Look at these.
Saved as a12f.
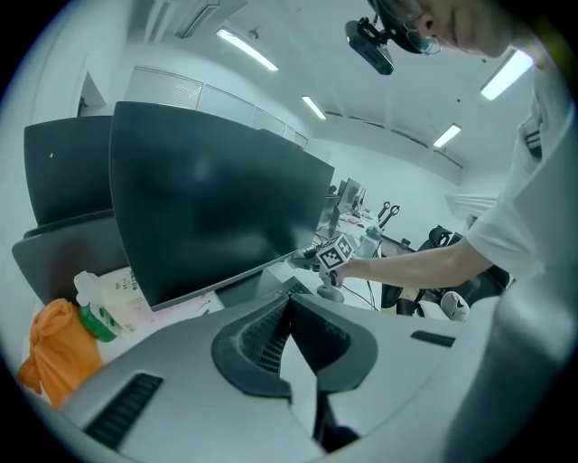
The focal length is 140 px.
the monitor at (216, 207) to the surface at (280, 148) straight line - 16.6 cm
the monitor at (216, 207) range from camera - 20.8 cm
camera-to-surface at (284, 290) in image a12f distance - 43.4 cm
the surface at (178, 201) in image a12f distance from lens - 15.8 cm
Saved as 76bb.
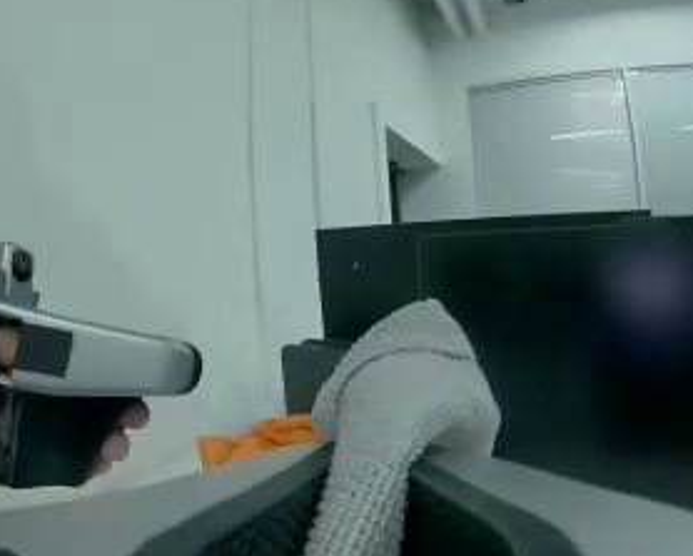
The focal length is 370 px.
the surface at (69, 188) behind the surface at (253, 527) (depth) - 51.1 cm
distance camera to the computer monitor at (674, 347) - 27.2 cm
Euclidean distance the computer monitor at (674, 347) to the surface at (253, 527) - 37.3 cm
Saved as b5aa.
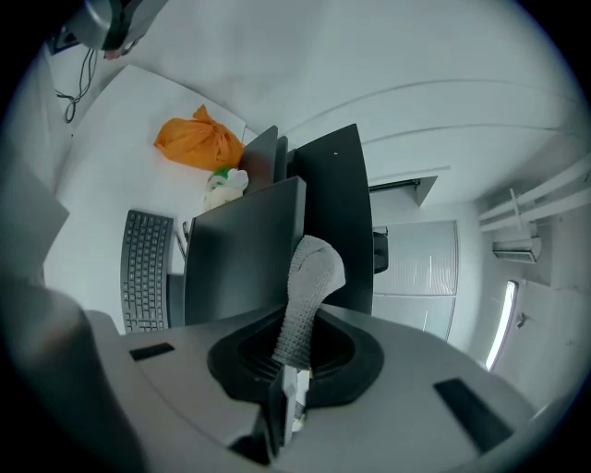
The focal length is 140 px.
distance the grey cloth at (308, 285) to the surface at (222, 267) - 13.3 cm
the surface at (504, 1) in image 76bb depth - 238.2 cm
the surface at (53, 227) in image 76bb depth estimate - 55.9 cm
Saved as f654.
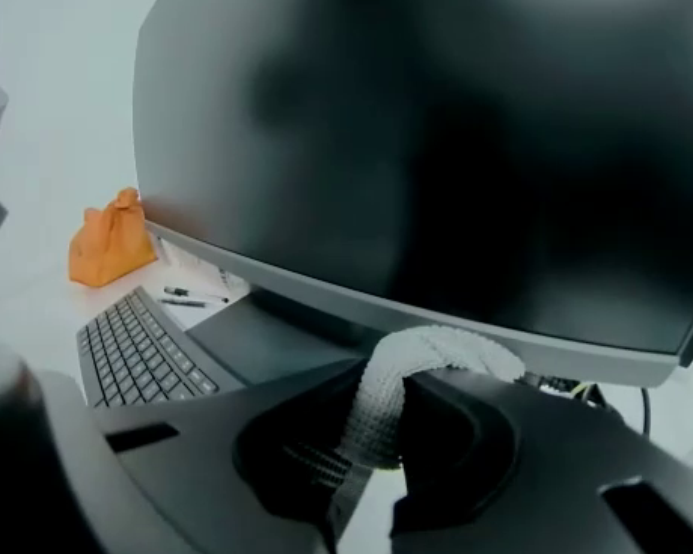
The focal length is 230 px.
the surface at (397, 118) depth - 6.4 cm
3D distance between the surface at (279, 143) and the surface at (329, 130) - 3.0 cm
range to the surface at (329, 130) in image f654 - 8.0 cm
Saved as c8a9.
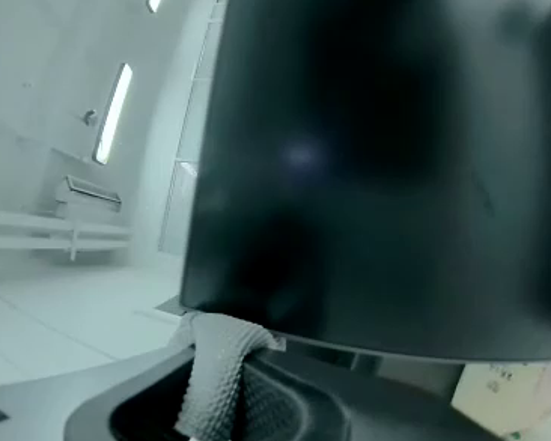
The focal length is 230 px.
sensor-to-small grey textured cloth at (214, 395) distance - 7.0 cm
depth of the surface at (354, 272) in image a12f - 36.9 cm
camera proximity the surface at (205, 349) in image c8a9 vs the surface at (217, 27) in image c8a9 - the surface at (205, 349) in image c8a9
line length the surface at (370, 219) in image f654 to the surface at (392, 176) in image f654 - 1.9 cm
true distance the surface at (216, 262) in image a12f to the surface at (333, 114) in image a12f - 575.3 cm
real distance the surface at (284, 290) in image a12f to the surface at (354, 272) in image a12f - 22.9 cm
